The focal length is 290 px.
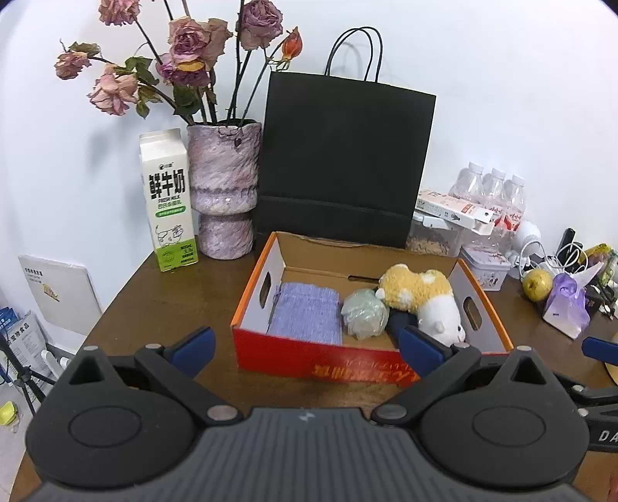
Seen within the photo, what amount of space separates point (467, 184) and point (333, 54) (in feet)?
1.166

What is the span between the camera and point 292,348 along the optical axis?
274 mm

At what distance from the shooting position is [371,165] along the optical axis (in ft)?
1.354

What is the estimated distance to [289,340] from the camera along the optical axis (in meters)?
0.268

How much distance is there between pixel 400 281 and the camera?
0.358 metres

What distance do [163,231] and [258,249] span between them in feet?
0.541

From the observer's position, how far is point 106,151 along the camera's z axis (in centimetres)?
50.5

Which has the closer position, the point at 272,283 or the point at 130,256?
the point at 272,283

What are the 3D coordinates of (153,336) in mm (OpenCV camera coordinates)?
(-203, 105, 331)

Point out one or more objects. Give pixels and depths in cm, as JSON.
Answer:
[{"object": "milk carton", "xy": [168, 201], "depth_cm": 40.6}, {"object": "open orange cardboard box", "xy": [328, 363], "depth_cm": 28.2}, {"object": "yellow-and-white plush toy", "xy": [421, 301], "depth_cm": 34.4}, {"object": "pale green wrapped ball", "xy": [365, 315], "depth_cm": 33.9}, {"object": "purple knitted pouch", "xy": [305, 313], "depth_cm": 38.7}, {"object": "black paper bag", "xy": [344, 155], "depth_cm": 41.0}]

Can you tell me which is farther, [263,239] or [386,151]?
[263,239]

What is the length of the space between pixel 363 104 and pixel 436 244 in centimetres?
28.2

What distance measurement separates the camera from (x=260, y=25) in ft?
0.826

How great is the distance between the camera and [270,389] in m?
0.291

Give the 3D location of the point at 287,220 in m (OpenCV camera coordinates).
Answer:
(-0.032, -0.059, 0.465)

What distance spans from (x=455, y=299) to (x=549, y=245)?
44.7cm

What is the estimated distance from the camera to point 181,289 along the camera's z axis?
0.420 m
